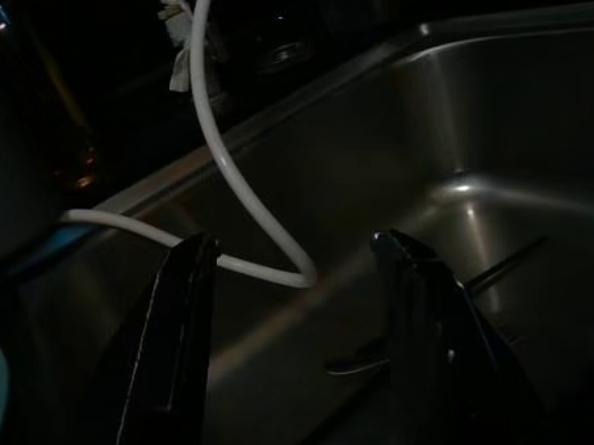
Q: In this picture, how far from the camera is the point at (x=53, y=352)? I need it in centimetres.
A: About 34.1 cm from the camera.
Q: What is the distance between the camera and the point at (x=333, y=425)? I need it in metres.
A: It's roughly 0.451 m from the lens.
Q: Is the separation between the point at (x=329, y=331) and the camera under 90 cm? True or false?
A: true
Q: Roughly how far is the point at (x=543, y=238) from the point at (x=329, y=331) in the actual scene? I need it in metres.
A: 0.236 m or so.
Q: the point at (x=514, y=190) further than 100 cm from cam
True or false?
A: false
